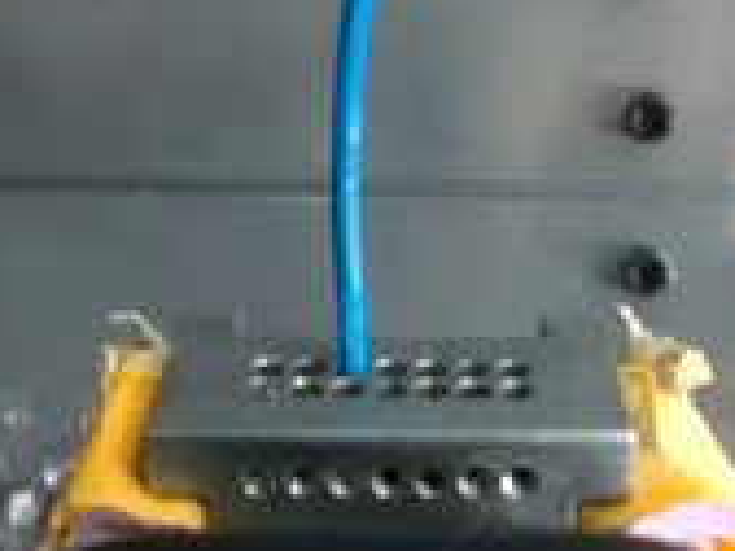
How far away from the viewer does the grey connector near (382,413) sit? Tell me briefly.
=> 118 millimetres, roughly.
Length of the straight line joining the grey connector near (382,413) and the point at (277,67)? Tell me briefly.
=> It's about 170 millimetres.
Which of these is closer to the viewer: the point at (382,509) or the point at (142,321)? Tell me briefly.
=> The closer one is the point at (382,509).
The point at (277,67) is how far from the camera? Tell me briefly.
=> The depth is 277 millimetres.
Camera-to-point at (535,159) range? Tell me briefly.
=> I'd estimate 265 millimetres.
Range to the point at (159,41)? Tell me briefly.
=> About 283 millimetres.
